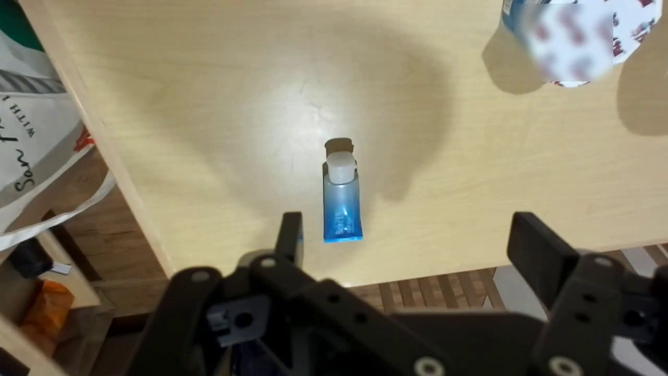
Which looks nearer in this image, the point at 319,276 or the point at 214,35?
the point at 214,35

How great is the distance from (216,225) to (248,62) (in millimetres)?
219

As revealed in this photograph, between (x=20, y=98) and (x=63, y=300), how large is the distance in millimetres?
1341

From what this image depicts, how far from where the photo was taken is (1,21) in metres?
0.390

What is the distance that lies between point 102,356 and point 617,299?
2072 millimetres

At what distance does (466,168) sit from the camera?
0.481m

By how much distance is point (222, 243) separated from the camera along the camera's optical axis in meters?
0.506

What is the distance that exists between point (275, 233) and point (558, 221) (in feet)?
1.378

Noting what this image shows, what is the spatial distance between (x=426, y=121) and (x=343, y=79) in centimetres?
10.9

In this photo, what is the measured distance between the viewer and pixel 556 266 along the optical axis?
0.128m

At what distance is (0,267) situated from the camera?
4.164 feet

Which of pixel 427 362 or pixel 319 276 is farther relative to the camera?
pixel 319 276

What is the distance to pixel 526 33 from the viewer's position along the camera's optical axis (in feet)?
0.977

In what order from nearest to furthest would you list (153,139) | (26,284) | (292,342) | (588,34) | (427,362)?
1. (427,362)
2. (292,342)
3. (588,34)
4. (153,139)
5. (26,284)

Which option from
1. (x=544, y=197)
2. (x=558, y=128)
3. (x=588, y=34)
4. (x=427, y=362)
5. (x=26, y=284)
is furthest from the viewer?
(x=26, y=284)

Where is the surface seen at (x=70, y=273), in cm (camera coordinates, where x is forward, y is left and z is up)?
(142.8, 99.1, -31.6)

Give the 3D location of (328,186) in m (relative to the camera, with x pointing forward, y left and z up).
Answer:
(0.441, 0.009, 0.003)

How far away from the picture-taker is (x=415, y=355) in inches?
2.85

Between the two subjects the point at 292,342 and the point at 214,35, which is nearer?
the point at 292,342

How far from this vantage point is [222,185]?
444 millimetres

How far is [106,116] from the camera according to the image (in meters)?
0.373

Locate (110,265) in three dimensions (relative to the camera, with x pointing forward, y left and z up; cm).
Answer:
(162.4, 95.5, -32.2)

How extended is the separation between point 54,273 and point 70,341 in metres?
0.347
